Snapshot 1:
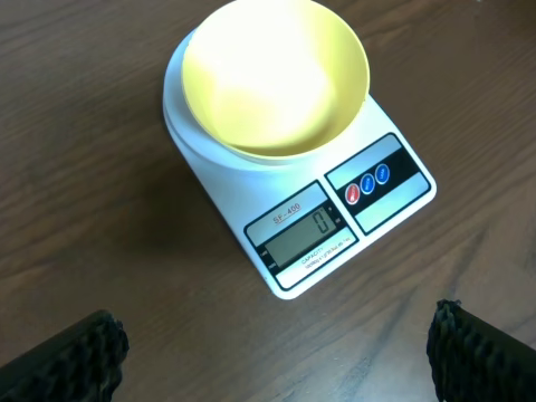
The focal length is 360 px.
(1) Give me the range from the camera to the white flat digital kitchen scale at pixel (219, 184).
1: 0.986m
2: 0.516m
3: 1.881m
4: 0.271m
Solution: 4
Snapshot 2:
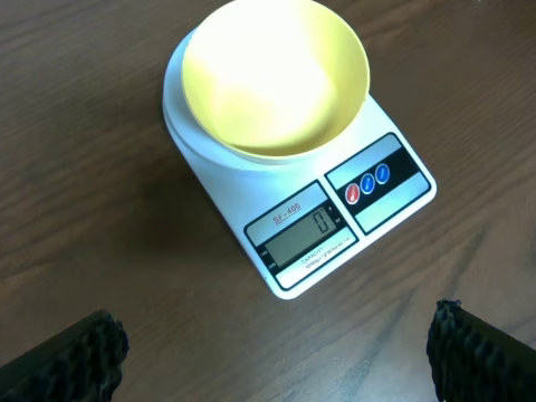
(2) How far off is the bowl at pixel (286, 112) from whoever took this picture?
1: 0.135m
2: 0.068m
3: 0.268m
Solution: 3
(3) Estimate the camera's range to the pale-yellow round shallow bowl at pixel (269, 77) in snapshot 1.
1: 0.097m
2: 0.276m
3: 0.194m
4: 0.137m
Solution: 2
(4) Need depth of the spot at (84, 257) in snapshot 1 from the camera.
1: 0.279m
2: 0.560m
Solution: 1
